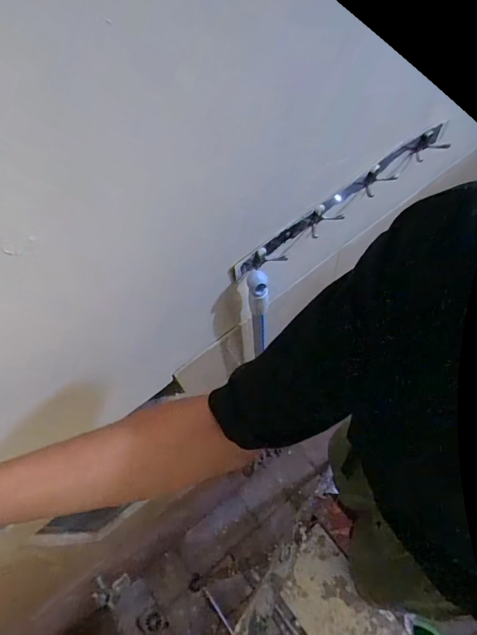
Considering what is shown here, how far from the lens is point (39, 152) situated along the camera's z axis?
330 millimetres

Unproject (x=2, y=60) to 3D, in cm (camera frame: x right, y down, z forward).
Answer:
(-14.5, -15.8, 26.0)

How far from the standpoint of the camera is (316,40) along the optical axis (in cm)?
31.0

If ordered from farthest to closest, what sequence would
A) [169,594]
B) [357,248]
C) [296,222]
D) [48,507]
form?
[169,594] > [357,248] > [296,222] > [48,507]

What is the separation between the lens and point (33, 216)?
380 millimetres

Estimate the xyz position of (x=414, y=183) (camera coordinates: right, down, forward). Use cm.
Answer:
(30.7, -23.4, 73.9)

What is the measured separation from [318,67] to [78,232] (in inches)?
10.22

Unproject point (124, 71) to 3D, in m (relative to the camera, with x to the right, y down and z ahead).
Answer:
(-0.067, -0.146, 0.251)

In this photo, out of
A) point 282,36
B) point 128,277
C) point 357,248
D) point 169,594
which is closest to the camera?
point 282,36

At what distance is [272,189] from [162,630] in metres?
2.014

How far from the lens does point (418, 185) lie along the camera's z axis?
753 millimetres

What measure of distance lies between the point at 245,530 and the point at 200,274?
70.12 inches

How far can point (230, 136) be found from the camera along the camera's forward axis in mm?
354

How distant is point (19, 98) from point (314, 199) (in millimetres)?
345

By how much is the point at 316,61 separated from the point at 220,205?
15.7 centimetres

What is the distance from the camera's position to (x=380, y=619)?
82.4 centimetres

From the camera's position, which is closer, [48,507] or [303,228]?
[48,507]

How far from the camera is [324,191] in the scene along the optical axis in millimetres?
533

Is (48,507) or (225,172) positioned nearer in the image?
(48,507)

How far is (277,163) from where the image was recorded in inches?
16.63

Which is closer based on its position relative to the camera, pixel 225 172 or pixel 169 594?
pixel 225 172

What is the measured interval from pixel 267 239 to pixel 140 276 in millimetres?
163

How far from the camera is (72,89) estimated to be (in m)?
0.274
